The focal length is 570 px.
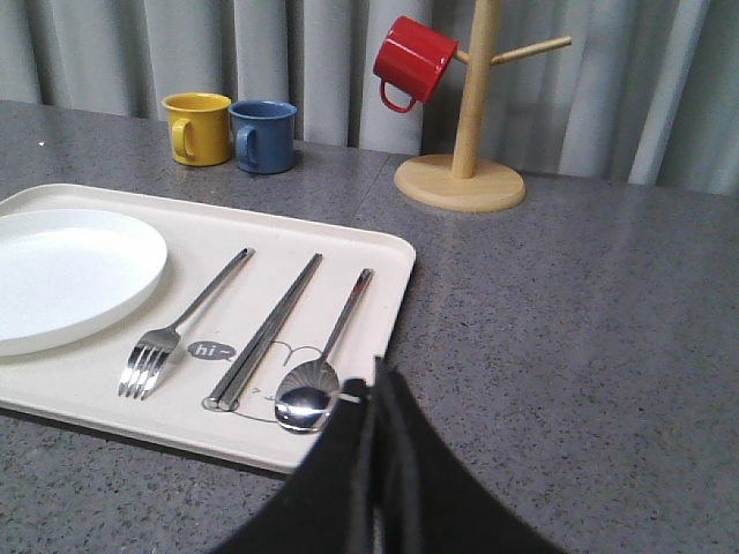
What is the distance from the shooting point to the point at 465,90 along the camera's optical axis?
23.51 inches

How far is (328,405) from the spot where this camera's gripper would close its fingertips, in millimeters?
224

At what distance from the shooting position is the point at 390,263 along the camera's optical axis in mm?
484

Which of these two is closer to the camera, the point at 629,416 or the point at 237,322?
the point at 629,416

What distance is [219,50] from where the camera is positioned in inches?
29.73

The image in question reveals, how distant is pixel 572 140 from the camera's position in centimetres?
68.9

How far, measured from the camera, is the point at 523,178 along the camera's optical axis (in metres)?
0.686

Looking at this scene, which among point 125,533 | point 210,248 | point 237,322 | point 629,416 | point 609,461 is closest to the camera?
point 125,533

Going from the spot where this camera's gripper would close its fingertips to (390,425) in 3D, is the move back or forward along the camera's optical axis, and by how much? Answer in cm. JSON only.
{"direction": "back", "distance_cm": 2.5}

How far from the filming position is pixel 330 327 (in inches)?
15.94

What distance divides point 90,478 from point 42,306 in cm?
15.9

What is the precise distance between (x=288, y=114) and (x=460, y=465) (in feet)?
1.935

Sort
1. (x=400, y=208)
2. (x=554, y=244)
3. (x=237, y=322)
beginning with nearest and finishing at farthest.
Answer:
1. (x=237, y=322)
2. (x=554, y=244)
3. (x=400, y=208)

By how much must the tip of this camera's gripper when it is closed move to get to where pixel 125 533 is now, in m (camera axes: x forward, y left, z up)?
(0.147, 0.114, -0.092)

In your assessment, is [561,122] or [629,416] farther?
[561,122]

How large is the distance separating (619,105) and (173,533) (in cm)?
64.0

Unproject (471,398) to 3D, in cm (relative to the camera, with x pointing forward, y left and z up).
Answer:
(35.3, -6.5, -8.4)

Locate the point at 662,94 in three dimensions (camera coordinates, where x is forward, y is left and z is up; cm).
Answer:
(64.2, -33.1, 19.0)

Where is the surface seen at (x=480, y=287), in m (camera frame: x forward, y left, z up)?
(0.465, -0.094, -0.020)

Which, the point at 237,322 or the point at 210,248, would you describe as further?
the point at 210,248

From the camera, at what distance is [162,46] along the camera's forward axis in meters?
0.750

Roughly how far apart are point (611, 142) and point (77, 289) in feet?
1.965

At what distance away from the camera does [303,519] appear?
2.67 inches

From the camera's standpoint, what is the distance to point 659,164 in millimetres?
682

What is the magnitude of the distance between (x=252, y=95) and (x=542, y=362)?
531mm

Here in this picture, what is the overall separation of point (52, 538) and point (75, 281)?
213mm

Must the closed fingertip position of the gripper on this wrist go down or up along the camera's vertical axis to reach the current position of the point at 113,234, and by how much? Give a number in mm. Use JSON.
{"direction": "up", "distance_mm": 56}
